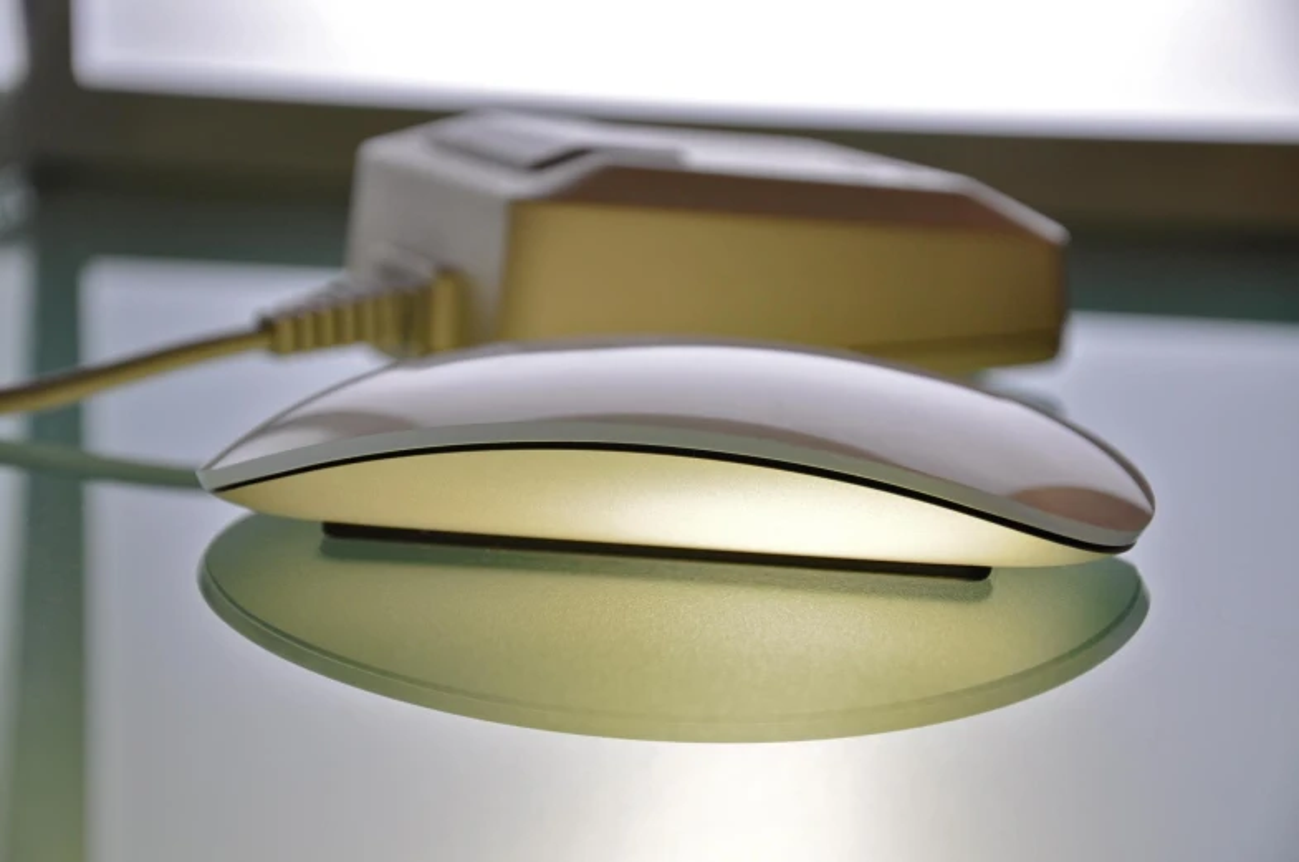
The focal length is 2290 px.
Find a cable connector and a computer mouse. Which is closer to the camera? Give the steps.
Cable connector: at (373, 318), depth ≈ 37.6 cm
Computer mouse: at (695, 459), depth ≈ 26.6 cm
Compare the depths: 26.6 < 37.6
Answer: computer mouse
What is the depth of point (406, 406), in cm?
27.5
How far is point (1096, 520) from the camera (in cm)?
26.6
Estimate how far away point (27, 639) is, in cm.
26.4
